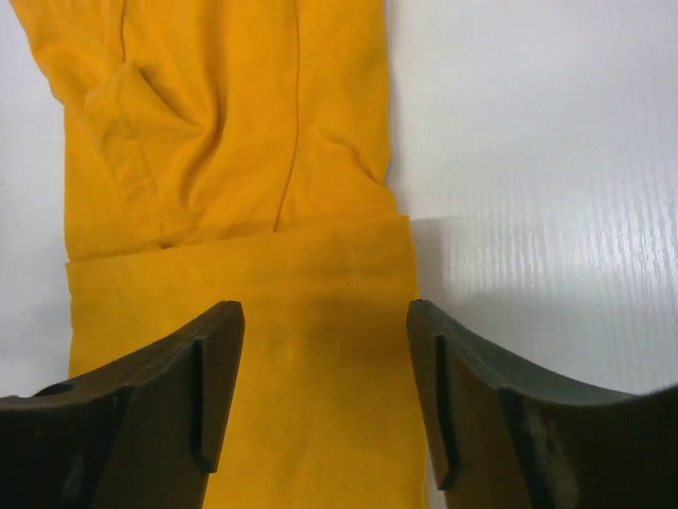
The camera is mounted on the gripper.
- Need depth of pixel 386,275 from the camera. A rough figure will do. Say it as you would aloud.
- One hundred eighty-one millimetres.
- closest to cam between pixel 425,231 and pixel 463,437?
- Pixel 463,437.
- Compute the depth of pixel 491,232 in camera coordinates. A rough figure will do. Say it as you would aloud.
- One hundred seventy-seven millimetres.
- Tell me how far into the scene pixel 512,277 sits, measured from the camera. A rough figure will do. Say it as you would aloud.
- One hundred seventy-three millimetres.
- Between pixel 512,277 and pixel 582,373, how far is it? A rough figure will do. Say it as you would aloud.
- Forty-five millimetres.
